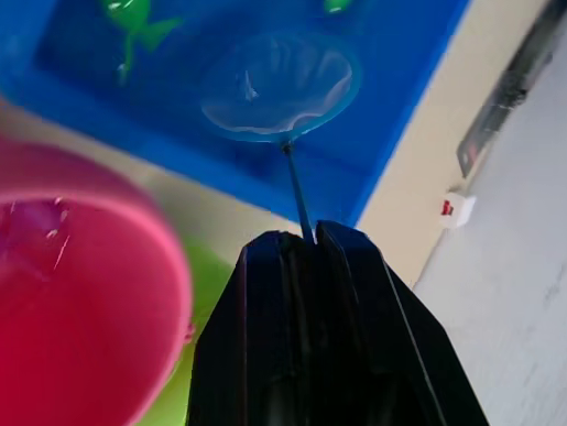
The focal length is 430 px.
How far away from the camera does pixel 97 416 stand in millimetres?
141

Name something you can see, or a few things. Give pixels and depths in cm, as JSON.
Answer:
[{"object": "pink bucket", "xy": [30, 296], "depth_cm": 17.1}]

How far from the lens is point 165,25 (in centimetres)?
18.1

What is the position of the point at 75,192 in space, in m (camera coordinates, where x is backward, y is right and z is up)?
(-0.098, -0.048, 0.005)

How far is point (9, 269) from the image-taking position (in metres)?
0.17

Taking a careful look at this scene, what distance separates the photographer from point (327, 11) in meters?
0.24

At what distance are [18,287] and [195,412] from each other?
14.9 cm

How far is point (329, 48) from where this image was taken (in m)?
0.19

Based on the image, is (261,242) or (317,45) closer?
(261,242)

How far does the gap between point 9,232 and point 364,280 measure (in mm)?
150

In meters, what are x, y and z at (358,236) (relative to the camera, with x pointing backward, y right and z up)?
(-0.080, 0.014, -0.004)

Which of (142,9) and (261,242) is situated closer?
(261,242)

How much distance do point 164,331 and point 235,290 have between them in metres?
0.09

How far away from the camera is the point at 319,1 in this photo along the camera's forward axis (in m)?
0.24

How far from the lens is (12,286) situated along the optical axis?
0.552ft

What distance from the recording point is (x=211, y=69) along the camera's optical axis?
19.9 cm

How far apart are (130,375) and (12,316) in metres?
0.06
